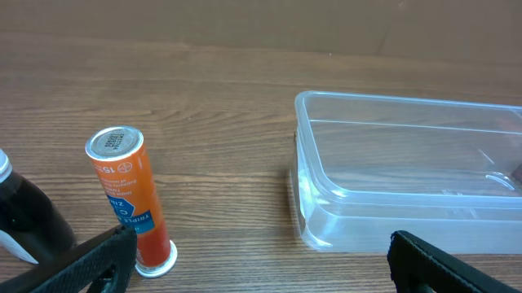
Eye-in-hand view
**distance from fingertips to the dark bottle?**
Distance from the claw tips to the dark bottle is estimated at 16.8 cm.

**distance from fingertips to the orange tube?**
Distance from the claw tips to the orange tube is estimated at 8.9 cm.

